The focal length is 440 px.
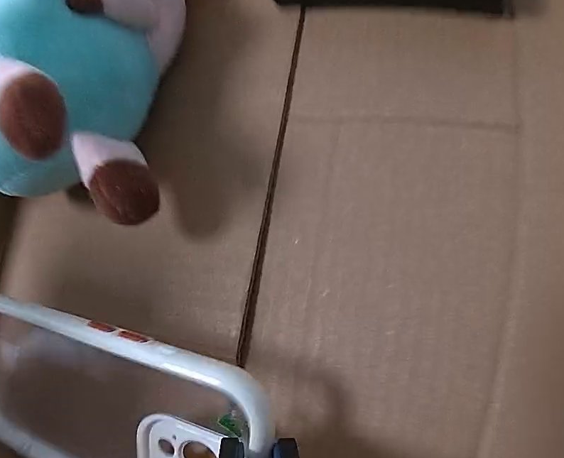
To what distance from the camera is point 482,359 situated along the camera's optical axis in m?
0.112

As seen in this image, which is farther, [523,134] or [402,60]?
[402,60]

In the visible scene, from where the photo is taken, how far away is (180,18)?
0.545 ft

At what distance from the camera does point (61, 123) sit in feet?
0.341

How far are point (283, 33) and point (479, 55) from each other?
7.9 cm

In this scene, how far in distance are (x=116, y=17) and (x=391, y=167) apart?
4.25 inches

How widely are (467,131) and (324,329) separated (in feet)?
0.266

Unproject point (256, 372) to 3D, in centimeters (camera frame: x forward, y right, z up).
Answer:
(13.6, -0.8, -4.6)

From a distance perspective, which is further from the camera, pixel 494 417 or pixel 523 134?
pixel 523 134

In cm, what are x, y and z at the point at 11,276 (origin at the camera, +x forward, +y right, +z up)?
(19.7, -14.2, -1.8)

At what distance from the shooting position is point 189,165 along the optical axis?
170mm

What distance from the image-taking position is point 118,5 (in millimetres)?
133

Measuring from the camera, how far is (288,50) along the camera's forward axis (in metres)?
0.170

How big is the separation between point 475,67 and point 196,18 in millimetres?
131

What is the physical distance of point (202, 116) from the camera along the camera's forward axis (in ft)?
0.573

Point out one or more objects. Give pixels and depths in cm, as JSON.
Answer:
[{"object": "cardboard box", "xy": [540, 273], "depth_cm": 11.3}, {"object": "blue outfit", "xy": [104, 77], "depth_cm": 13.4}]

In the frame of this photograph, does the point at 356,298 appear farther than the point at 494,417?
Yes

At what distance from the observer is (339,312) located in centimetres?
13.1
